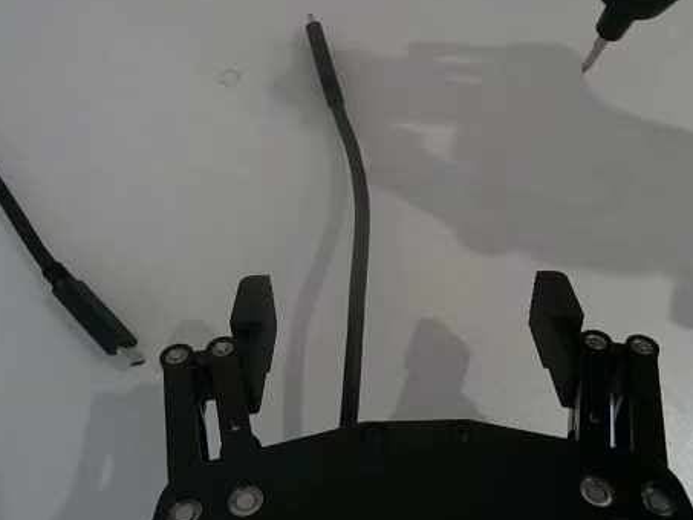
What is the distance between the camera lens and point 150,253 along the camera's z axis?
0.639ft

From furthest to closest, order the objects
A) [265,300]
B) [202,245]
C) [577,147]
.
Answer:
[577,147]
[202,245]
[265,300]

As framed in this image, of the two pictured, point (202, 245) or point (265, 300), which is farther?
point (202, 245)

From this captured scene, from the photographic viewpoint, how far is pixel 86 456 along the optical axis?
0.168 m

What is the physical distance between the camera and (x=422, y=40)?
10.06 inches

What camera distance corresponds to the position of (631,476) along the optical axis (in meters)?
0.105

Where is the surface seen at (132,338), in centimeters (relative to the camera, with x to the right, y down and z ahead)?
(-6.2, 2.3, 18.0)

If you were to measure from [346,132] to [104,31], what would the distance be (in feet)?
0.323

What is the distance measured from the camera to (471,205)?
0.224 m

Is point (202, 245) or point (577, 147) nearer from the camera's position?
point (202, 245)

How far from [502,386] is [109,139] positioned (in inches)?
6.15

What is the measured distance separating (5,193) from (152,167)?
0.145 ft

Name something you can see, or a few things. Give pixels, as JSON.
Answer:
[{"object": "long thin black data cable", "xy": [361, 227]}]

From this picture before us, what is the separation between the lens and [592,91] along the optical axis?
0.262 meters

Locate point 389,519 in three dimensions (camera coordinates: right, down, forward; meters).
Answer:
(0.007, 0.043, 0.101)

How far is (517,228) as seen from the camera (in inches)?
8.80

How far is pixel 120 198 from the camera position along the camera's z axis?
0.658 ft

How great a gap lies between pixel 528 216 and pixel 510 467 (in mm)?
137
